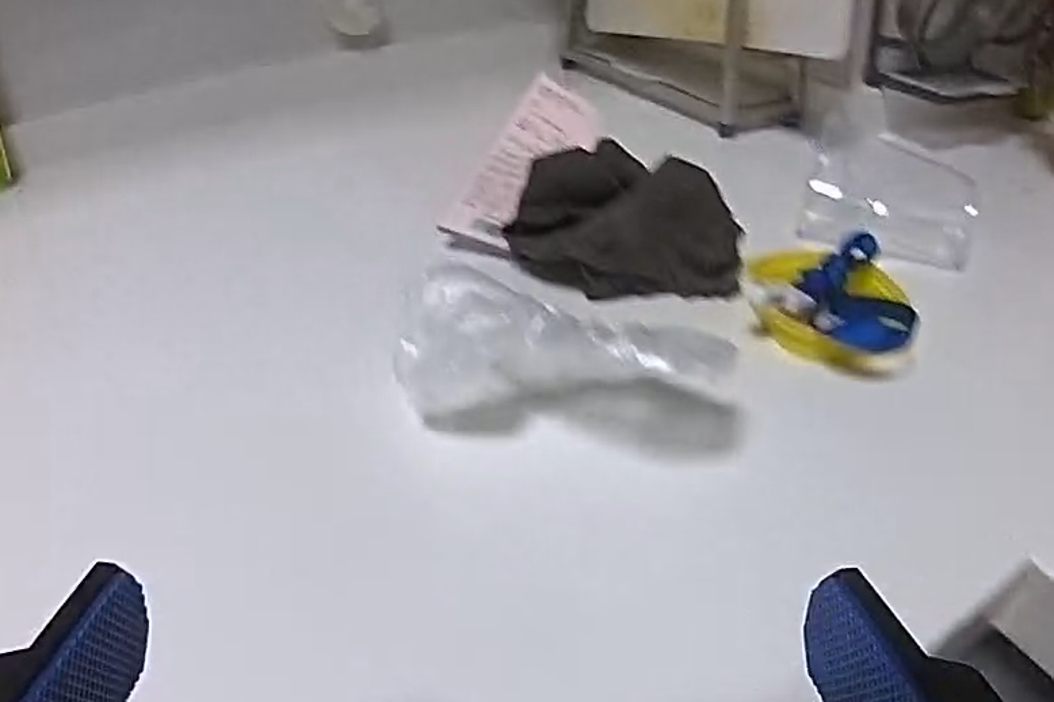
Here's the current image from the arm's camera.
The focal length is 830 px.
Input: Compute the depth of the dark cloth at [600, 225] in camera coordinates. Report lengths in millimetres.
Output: approx. 368 mm
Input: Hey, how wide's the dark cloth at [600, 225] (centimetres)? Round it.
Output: approx. 11 cm
